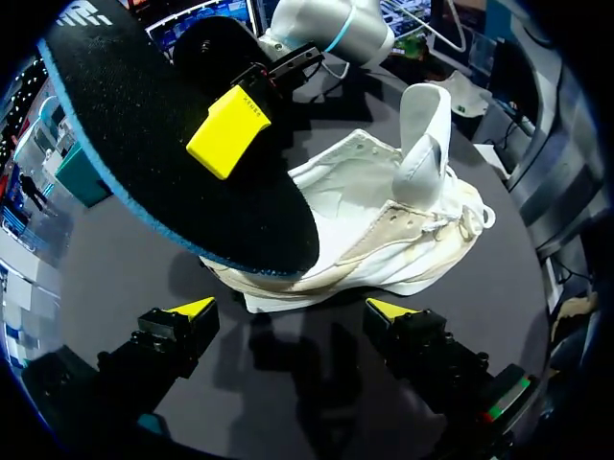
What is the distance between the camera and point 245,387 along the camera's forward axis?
0.147m

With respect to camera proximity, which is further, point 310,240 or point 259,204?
point 310,240

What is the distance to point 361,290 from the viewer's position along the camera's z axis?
0.186 meters

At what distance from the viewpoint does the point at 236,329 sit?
176 mm

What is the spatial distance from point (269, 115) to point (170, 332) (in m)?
0.104

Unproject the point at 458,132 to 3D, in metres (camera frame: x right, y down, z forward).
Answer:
(0.338, -0.207, 0.299)

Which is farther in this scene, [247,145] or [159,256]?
[159,256]

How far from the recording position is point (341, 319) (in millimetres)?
175

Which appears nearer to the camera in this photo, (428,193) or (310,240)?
(428,193)

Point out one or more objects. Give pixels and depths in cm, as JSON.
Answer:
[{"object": "shoe", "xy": [385, 220], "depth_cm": 9.9}, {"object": "tongue", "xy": [422, 125], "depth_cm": 8.7}]

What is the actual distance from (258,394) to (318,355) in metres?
0.072

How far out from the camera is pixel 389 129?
0.983ft

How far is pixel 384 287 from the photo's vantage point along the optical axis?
0.571 feet

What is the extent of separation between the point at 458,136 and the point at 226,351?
523mm

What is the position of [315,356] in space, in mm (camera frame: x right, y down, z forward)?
(14, 117, 161)

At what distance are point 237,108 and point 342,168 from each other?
84mm

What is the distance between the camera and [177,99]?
6.2cm

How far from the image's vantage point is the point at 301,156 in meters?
0.276
